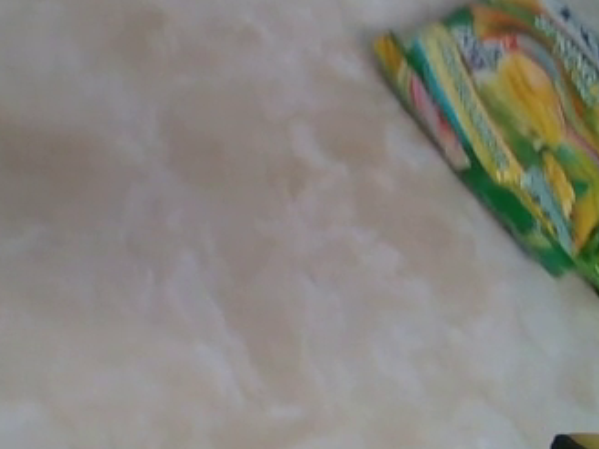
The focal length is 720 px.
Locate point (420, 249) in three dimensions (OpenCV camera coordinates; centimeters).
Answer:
(5.4, 1.1, 33.8)

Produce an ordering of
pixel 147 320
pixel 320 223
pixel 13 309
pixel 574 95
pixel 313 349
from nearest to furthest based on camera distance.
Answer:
pixel 13 309 → pixel 147 320 → pixel 313 349 → pixel 320 223 → pixel 574 95

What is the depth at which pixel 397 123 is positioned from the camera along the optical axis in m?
0.36

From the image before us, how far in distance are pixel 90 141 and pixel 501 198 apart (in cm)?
18.8

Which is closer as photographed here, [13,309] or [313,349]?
[13,309]

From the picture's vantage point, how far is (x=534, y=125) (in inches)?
14.18

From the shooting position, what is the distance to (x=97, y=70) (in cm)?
30.3

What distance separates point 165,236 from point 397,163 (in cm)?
12.5

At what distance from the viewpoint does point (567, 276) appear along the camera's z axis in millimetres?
368

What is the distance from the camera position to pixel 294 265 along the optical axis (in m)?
0.31

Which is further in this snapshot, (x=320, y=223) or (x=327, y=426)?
(x=320, y=223)

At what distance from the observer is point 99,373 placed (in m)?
0.25

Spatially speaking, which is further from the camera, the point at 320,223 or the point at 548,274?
the point at 548,274

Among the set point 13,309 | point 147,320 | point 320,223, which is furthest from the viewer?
point 320,223

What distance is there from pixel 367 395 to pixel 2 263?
15.1 centimetres

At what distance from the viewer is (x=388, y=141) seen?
35.6cm

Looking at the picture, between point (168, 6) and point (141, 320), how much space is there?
15.5 cm

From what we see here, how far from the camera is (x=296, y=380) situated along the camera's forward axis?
0.28m

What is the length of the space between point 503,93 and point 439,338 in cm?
12.4

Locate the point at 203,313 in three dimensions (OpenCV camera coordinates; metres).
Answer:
(-0.038, 0.034, 0.279)

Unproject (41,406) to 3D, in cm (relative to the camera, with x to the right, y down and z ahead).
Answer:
(-8.9, 6.3, 23.9)

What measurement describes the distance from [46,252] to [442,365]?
6.73 inches

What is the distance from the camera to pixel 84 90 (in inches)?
11.66
